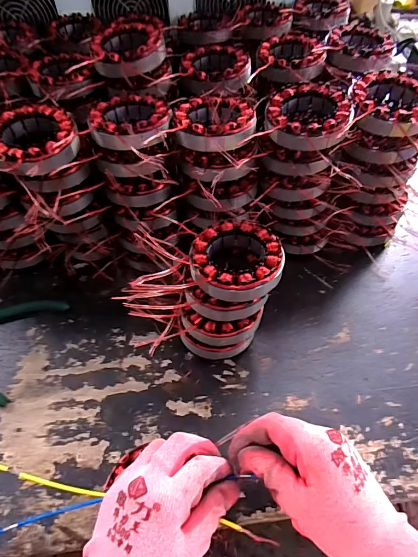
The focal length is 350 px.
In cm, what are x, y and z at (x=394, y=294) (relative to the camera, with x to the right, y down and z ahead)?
(23.6, 2.0, 45.0)

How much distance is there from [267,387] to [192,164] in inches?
9.82

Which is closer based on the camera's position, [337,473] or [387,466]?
[337,473]

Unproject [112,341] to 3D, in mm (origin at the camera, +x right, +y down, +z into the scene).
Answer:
(-112, 73, 412)

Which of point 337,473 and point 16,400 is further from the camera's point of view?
point 16,400

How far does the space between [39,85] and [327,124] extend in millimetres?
334

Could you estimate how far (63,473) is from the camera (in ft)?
1.066

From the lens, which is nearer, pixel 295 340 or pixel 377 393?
pixel 377 393

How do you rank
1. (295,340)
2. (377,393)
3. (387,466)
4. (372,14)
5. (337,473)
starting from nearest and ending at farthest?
(337,473) < (387,466) < (377,393) < (295,340) < (372,14)

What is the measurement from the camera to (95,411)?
0.361m

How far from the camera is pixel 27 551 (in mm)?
290

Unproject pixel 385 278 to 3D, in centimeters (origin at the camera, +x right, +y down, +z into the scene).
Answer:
(23.2, 0.0, 46.5)

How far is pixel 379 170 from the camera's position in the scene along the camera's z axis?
40.1 cm

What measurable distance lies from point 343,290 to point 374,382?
12.3 cm

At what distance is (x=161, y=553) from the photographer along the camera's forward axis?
0.222m

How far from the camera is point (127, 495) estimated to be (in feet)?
0.794

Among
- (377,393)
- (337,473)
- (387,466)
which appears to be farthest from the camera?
(377,393)

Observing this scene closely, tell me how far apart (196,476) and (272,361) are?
0.173 meters

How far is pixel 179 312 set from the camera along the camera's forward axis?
0.375 metres

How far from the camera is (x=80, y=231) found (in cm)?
41.6

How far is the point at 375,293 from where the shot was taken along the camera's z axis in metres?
0.451

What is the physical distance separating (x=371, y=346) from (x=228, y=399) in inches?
6.96

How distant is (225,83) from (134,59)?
0.350ft
